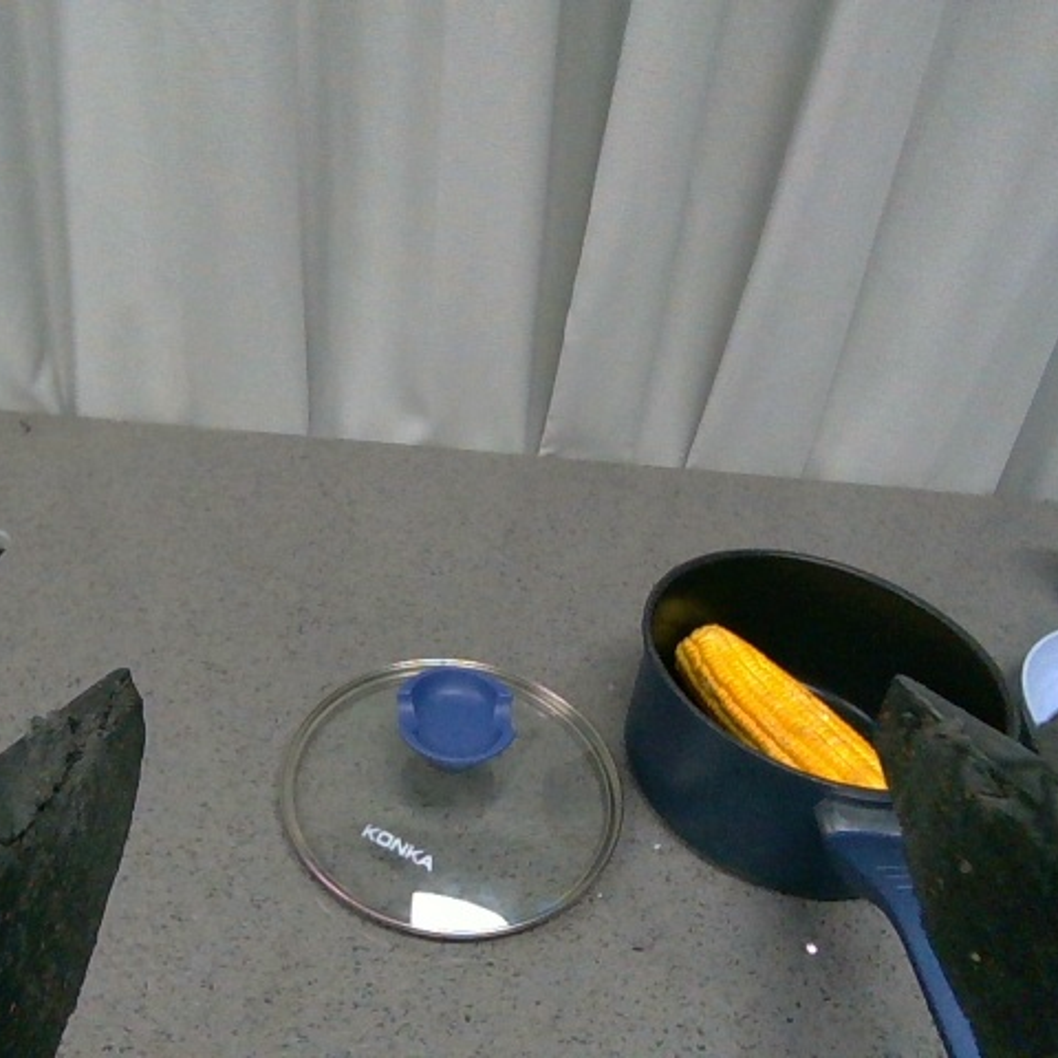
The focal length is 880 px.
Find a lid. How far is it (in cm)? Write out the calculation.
Position in the image: (450, 794)
Edges: (283, 799), (620, 799)
Size in the image = 620 - 283 = 337 px
True size ≈ 16.8 cm
Depth = focal length * true size / size in the image = 880 * 16.8 / 337 = 43.9 cm
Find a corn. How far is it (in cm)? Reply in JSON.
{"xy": [739, 684], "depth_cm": 43.3}
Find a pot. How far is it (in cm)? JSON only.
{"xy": [792, 832], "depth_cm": 37.5}
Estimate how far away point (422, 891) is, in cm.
39.3
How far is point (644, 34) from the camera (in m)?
0.56
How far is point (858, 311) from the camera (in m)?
0.67
